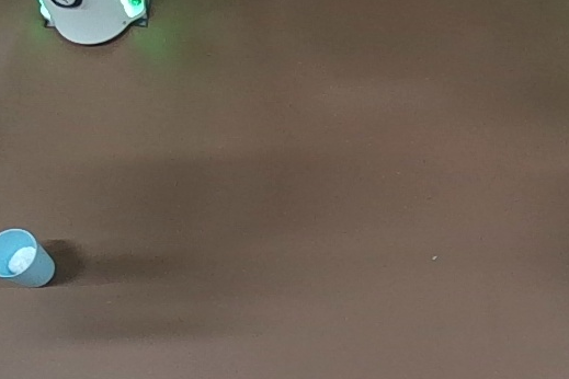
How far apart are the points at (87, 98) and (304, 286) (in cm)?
52.0
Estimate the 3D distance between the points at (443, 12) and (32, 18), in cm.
73.7
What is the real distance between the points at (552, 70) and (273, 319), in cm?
63.5
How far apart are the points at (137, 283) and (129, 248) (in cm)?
6.3
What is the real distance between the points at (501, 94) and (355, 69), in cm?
25.2
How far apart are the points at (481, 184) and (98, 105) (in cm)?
66.5
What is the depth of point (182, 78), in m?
1.248
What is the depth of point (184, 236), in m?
1.152
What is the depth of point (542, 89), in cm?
123.0
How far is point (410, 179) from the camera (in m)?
1.174
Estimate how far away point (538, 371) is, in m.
1.061
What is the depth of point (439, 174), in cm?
118.1
